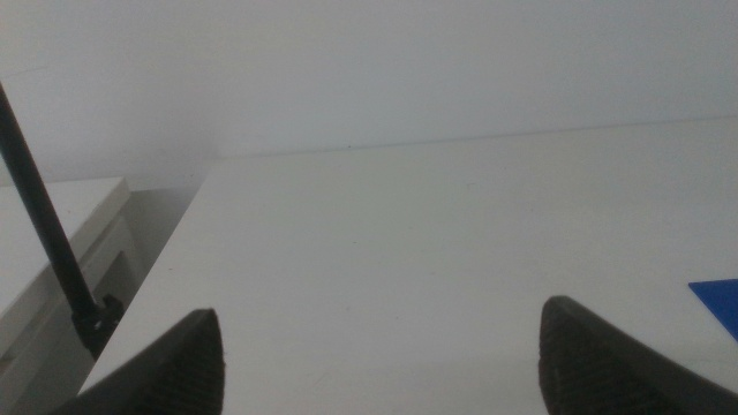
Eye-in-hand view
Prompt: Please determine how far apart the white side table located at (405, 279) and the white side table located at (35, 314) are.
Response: 30.3 centimeters

